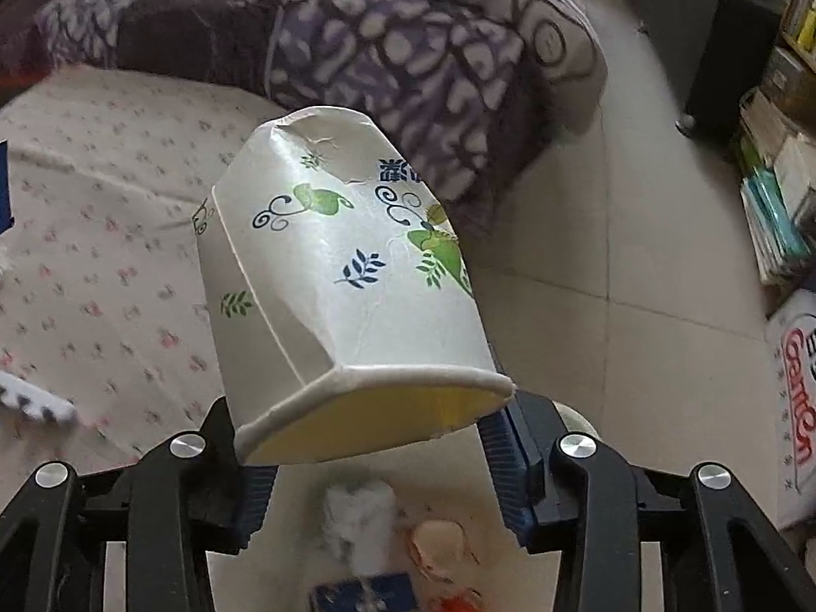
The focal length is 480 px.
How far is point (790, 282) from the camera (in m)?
0.574
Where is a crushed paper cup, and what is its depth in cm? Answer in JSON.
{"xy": [346, 322], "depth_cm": 6.9}
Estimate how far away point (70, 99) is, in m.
0.508
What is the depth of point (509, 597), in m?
0.353
